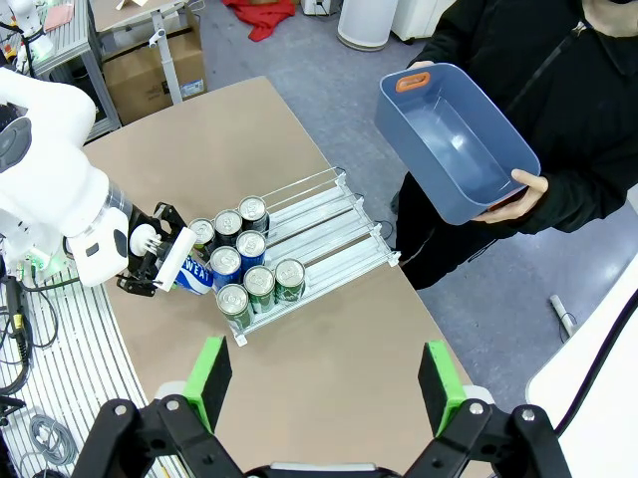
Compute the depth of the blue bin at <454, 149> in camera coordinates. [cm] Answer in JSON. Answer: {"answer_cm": 64.6}
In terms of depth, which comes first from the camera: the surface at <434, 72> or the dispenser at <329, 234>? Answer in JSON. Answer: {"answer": "surface at <434, 72>"}
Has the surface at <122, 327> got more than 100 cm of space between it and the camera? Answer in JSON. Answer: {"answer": false}
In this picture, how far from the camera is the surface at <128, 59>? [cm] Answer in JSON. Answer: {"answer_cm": 167.9}
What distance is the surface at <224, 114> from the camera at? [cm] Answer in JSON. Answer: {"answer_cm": 90.2}
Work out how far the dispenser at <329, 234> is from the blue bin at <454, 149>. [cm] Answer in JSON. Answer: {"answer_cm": 31.8}
